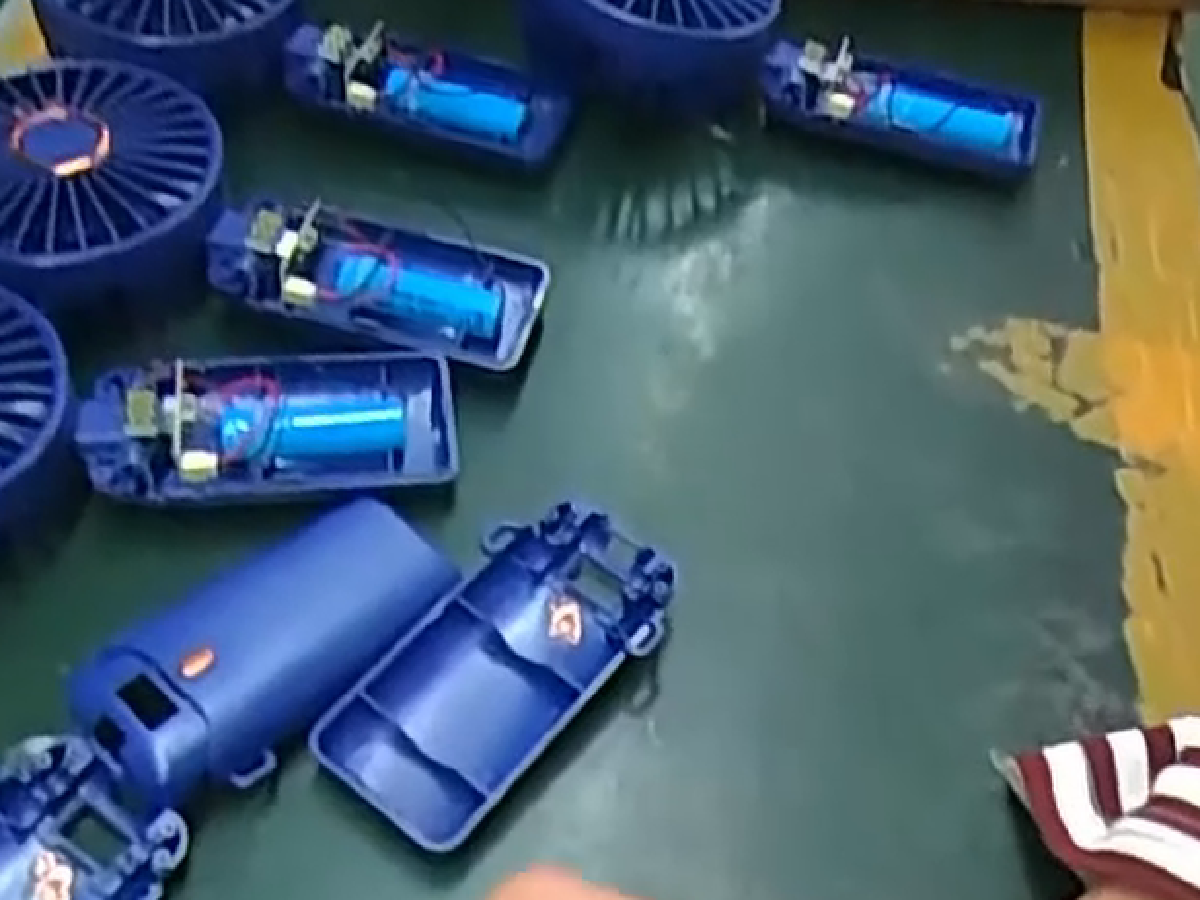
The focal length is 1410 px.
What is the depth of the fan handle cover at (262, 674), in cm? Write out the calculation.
Edge pixels: (112, 756), (440, 551)
Real size ≈ 9.3 cm
Apparent size = √((440 - 112)² + (756 - 551)²) = 387 px
Distance from the camera = focal length × real size / apparent size = 1410 × 9.3 / 387 = 33.9 cm
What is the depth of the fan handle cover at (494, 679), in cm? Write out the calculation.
Edge pixels: (623, 531), (370, 809)
Real size ≈ 9.2 cm
Apparent size = √((623 - 370)² + (809 - 531)²) = 376 px
Distance from the camera = focal length × real size / apparent size = 1410 × 9.2 / 376 = 34.5 cm
